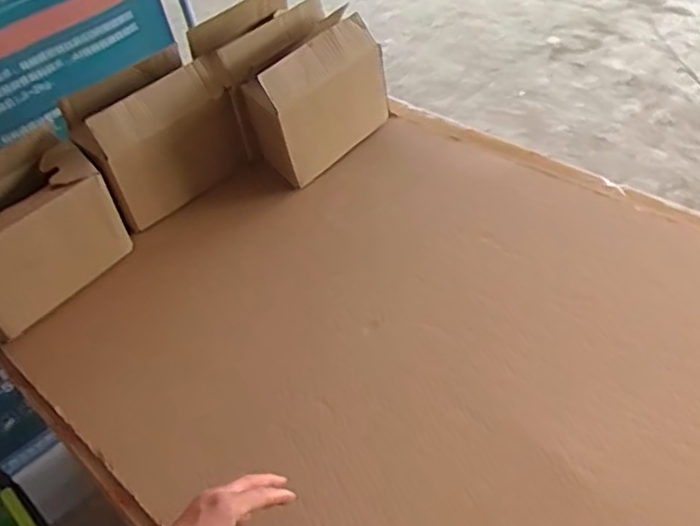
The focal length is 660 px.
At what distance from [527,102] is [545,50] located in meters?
0.31

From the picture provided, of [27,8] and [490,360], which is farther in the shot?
[27,8]

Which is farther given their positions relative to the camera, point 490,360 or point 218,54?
point 218,54

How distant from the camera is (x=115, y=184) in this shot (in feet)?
2.91

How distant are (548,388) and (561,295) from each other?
127 millimetres

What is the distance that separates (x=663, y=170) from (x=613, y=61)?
60.4 centimetres

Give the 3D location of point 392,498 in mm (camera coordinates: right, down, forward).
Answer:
(41, 230, 646)

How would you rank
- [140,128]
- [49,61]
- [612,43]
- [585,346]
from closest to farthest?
[585,346]
[140,128]
[49,61]
[612,43]

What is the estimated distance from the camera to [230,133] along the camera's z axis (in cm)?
96.1

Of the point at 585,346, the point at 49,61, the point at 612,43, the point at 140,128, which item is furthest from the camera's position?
the point at 612,43

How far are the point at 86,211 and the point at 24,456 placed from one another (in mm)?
982

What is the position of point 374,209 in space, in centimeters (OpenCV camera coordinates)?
(3.4, -7.4, 91.9)

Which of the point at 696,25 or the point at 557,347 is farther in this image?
the point at 696,25

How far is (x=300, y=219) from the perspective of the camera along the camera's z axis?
37.17 inches

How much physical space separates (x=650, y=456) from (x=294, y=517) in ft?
1.12

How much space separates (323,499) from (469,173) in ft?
1.61

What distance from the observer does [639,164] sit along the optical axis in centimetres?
204.9

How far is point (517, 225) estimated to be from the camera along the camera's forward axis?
841 mm

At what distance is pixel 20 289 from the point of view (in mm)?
808

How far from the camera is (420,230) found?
2.858 feet

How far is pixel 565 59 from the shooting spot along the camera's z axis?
244.9cm

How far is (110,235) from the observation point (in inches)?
34.36

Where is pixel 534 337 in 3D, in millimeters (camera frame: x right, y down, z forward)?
(199, 81, 714)
